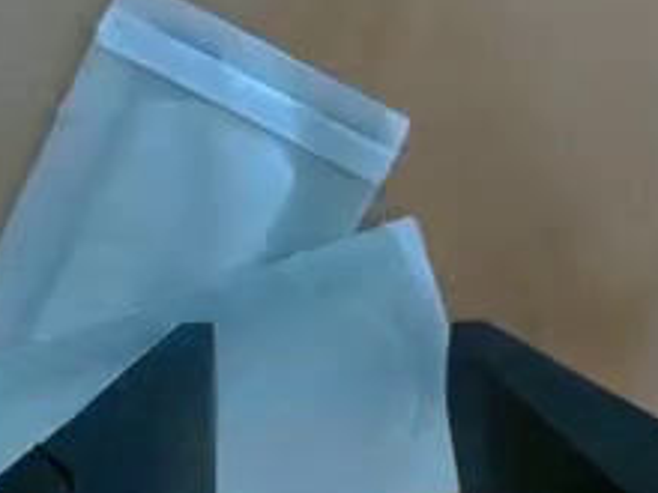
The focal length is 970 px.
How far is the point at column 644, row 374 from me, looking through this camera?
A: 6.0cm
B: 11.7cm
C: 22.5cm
B: 11.7cm
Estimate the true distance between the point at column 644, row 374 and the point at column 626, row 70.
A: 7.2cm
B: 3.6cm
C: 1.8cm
B: 3.6cm
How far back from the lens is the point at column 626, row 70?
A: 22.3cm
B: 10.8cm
B: 10.8cm
